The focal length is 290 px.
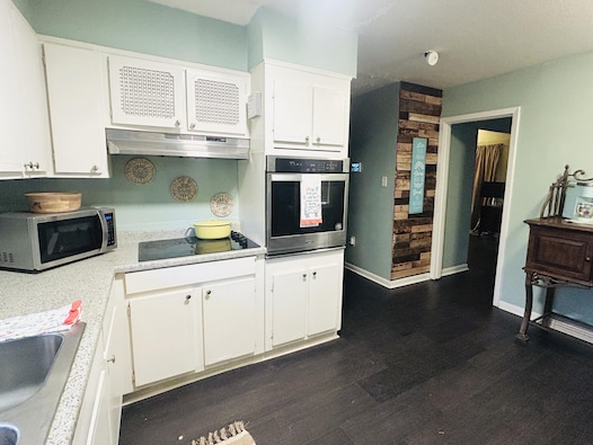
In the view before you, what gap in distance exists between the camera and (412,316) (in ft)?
9.53

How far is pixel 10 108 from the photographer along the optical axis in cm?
123

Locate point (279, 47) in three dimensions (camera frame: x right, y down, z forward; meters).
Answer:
(-0.12, -1.17, 1.92)

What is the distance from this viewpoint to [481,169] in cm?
693

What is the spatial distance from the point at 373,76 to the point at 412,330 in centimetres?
257

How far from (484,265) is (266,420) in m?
4.15

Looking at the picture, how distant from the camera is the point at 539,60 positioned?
256 centimetres

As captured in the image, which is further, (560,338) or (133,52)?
(560,338)

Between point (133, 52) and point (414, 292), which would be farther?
point (414, 292)

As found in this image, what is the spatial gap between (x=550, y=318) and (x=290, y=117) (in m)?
2.93

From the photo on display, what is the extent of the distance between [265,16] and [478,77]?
8.02 ft

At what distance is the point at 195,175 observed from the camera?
2.27m

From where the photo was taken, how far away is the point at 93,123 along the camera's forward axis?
1708 millimetres

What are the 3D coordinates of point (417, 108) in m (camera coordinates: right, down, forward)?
(1.42, -1.34, 3.40)

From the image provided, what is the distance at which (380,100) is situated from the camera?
3514 mm

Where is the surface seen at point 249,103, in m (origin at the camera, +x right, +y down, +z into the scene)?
(-0.33, -0.85, 2.06)

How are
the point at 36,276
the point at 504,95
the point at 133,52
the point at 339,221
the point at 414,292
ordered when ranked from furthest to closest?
the point at 414,292
the point at 504,95
the point at 339,221
the point at 133,52
the point at 36,276

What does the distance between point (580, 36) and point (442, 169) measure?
1.68m

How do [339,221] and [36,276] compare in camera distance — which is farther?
[339,221]

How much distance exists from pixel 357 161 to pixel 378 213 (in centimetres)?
81

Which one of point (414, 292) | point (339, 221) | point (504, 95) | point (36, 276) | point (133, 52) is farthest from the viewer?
point (414, 292)

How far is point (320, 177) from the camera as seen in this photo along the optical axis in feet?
6.99

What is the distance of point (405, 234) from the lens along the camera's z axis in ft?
11.7
